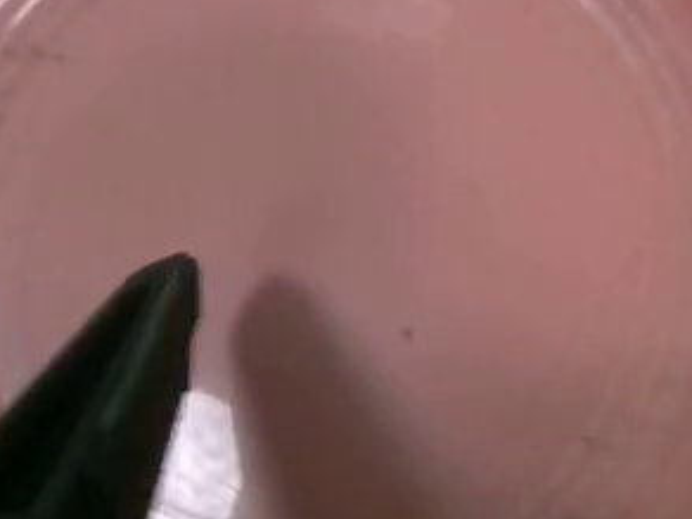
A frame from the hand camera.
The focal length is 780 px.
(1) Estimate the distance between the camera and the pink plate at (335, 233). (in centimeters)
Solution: 16.0 centimeters
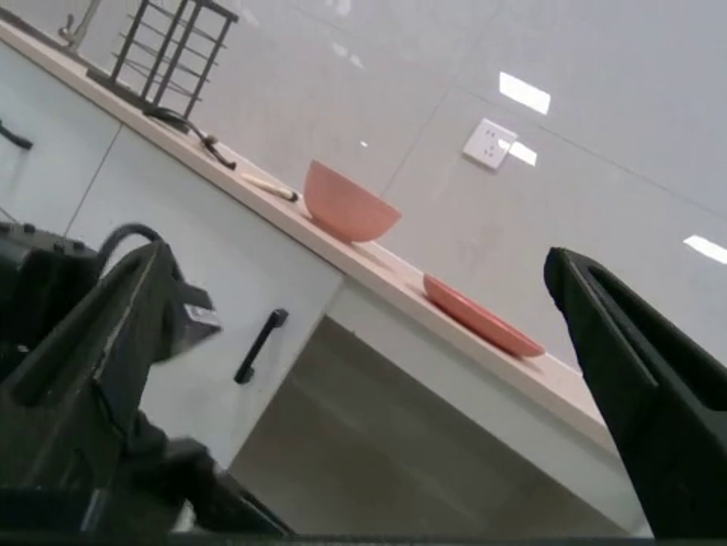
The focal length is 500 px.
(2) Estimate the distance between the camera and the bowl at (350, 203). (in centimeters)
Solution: 63.2 centimeters
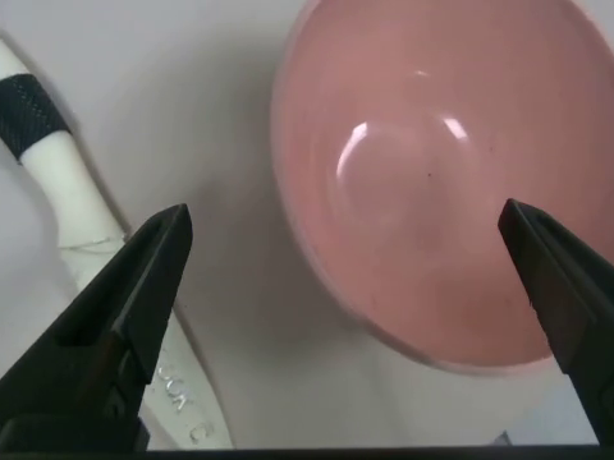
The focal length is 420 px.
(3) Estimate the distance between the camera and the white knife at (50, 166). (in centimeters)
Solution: 16.1 centimeters
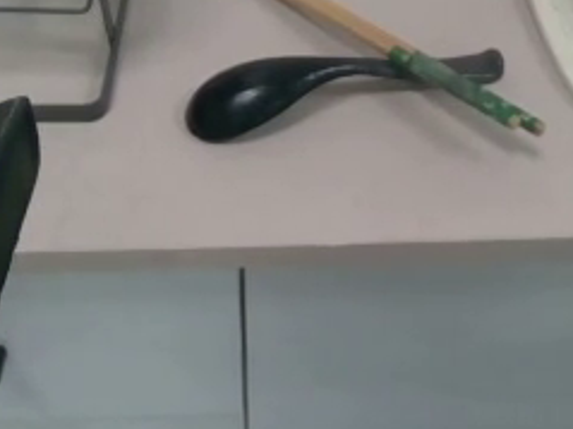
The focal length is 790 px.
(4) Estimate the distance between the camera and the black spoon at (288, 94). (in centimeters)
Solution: 36.2 centimeters
